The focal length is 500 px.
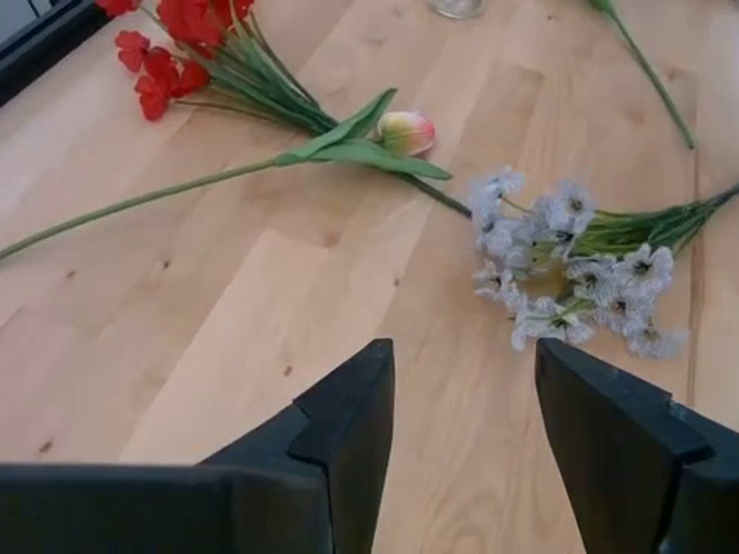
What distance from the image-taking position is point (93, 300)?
0.297 meters

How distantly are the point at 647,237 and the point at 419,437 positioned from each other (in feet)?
0.693

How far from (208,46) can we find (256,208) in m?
0.134

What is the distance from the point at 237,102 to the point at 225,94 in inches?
0.43

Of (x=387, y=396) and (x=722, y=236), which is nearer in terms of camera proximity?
(x=387, y=396)

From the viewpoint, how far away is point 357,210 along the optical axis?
34.2cm

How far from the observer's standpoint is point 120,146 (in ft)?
1.173

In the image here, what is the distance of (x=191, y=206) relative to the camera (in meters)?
0.335

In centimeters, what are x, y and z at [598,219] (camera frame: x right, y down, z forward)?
(16.2, -4.1, 33.9)

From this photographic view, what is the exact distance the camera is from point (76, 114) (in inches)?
14.57

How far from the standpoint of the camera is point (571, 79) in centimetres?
43.2

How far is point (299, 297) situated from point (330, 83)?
19.7 centimetres

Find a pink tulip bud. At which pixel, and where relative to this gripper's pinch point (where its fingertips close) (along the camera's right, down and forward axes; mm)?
(404, 131), offset (4, -121, 238)

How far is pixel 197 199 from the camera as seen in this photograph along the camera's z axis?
33.8 cm

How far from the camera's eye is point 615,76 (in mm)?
440

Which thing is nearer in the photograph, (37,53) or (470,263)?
(470,263)

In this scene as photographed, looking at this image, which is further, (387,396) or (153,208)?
(153,208)

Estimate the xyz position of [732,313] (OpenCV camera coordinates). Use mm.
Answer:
(247, 25, 315)
